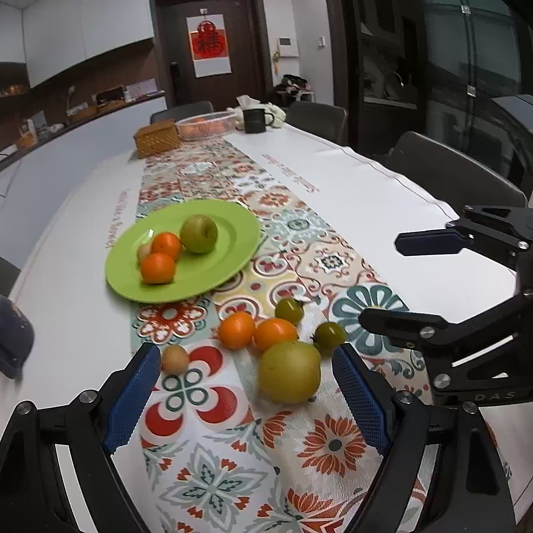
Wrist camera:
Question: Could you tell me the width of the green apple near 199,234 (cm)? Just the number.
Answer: 5

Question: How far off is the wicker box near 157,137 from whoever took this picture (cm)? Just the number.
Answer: 76

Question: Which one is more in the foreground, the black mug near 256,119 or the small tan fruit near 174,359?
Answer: small tan fruit

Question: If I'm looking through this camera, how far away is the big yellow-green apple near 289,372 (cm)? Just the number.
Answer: 16

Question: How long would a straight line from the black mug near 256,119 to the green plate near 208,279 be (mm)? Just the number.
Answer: 795

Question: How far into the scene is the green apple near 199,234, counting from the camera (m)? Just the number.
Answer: 0.30

